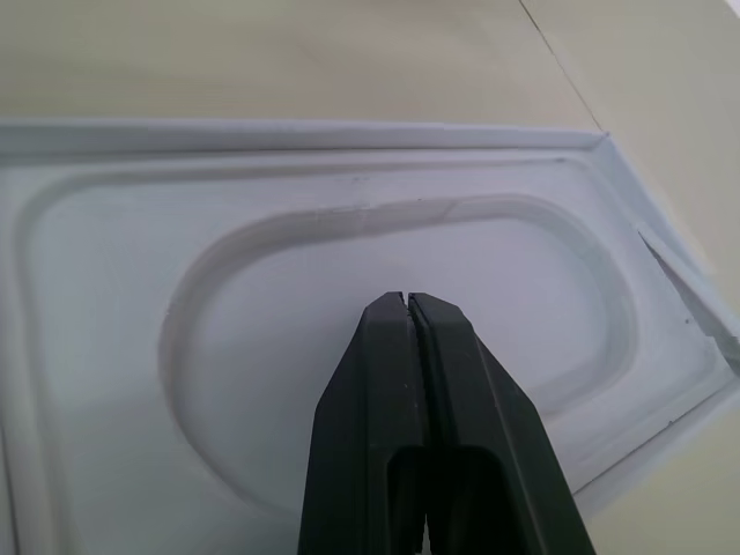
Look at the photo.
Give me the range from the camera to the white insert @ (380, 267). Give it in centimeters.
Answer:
About 11.1cm.
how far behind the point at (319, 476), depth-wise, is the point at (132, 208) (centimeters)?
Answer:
About 3.4cm.
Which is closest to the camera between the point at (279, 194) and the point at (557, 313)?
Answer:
The point at (279, 194).
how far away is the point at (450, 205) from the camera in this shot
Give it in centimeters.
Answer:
About 12.6cm.
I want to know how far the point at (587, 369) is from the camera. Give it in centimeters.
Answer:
About 12.2cm.
